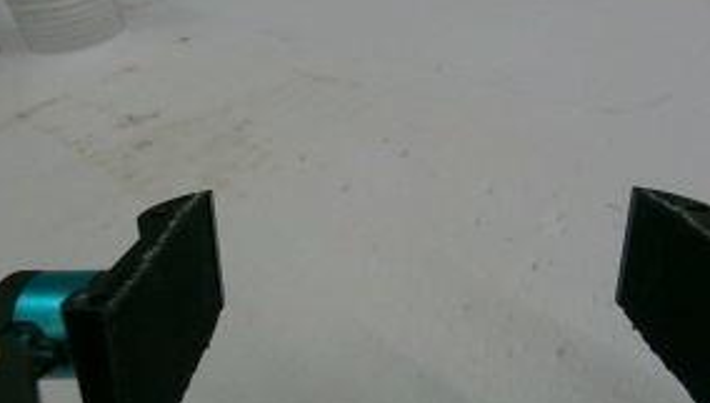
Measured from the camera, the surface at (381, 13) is 14.8 inches away.
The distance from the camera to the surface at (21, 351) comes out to 2.5 inches.
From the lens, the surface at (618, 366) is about 5.6 inches away.
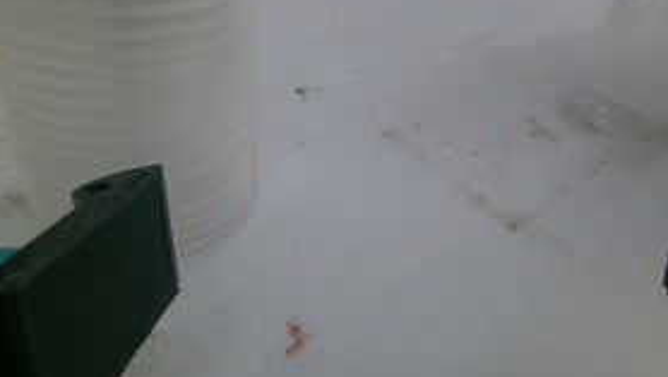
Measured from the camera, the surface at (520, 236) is 7.3 inches away.
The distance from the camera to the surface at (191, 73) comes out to 5.3 inches.
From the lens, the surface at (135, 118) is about 5.3 inches away.
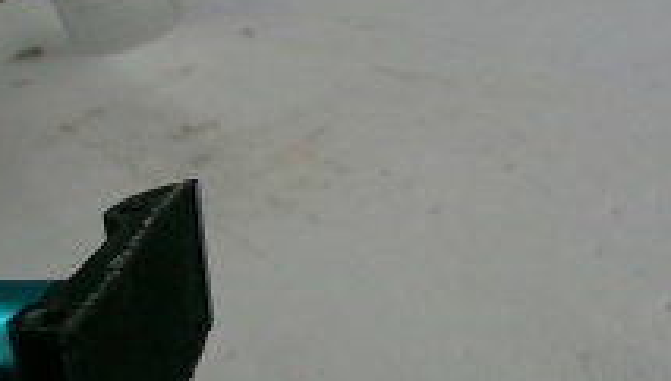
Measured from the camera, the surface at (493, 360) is 6.7 inches away.
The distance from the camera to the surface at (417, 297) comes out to 7.6 inches.
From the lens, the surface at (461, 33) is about 13.4 inches away.
